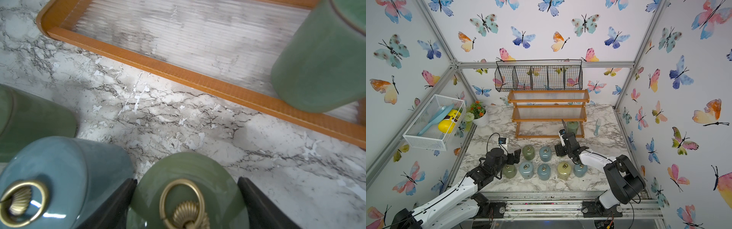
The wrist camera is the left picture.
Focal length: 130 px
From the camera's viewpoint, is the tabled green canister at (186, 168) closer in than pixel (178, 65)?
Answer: yep
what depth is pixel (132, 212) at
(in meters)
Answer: 0.081 meters
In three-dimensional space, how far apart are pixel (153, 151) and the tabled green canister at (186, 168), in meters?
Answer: 0.099 meters
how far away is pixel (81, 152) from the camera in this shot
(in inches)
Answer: 3.9 inches
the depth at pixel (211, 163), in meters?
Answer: 0.083 meters
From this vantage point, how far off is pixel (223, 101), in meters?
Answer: 0.176 meters
